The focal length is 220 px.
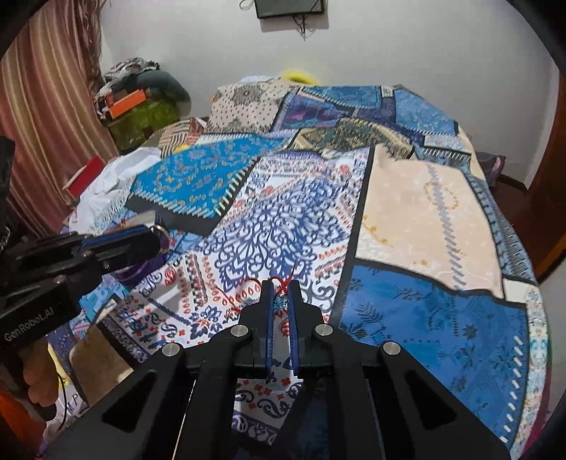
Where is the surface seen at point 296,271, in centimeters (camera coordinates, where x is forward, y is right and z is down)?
(15.2, 1.5, 2.6)

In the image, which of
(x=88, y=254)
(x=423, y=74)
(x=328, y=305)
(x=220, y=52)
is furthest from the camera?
(x=220, y=52)

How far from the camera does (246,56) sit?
1083mm

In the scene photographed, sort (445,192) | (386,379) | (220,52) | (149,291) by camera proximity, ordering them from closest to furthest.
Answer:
(386,379)
(149,291)
(445,192)
(220,52)

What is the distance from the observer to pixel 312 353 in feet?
0.23

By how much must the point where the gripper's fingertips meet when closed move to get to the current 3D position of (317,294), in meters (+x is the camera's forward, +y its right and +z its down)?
(0.009, 0.026, 0.003)

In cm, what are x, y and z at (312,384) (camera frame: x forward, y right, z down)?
(8.9, 1.8, 7.5)

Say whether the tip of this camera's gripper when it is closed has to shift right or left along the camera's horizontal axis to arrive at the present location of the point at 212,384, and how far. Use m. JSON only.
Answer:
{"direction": "left", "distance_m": 0.019}

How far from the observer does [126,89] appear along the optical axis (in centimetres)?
100.9

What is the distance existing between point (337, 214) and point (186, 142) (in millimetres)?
959

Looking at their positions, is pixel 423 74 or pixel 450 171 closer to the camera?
pixel 450 171

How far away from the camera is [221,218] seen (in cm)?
25.9

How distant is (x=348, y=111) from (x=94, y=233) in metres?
0.72

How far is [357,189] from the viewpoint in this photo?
0.21 m

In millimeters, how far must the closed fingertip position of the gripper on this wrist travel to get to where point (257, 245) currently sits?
51

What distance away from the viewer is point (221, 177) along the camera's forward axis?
0.992 feet

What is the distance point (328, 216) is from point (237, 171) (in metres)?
0.17

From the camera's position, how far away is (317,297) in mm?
137

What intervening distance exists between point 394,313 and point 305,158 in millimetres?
240

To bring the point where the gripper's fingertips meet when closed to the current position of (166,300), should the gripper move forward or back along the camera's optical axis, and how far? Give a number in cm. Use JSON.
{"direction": "forward", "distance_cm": 2.0}

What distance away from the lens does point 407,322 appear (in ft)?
0.36

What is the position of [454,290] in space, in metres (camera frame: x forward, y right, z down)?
(0.126, 0.143, 0.045)

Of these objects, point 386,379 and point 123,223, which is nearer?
point 386,379

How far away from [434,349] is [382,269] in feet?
0.23

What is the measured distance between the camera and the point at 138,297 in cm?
15.1

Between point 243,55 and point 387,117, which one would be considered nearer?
point 387,117

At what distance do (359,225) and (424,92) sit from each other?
1.44 m
